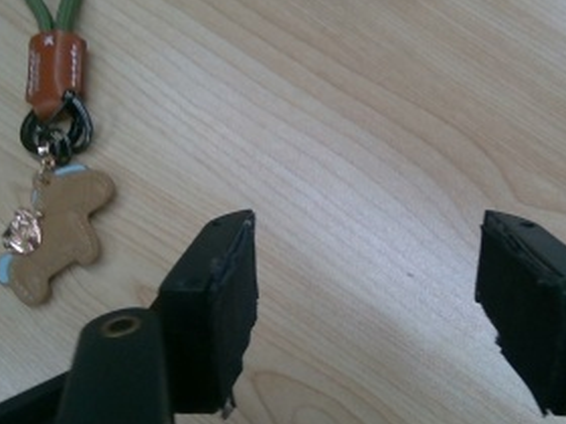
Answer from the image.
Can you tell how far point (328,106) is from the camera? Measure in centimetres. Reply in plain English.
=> 19.6 cm from the camera.
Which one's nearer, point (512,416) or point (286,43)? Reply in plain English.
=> That's point (512,416).
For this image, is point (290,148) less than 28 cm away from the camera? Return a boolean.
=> true
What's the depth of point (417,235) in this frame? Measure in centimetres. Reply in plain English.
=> Depth: 17.4 cm.
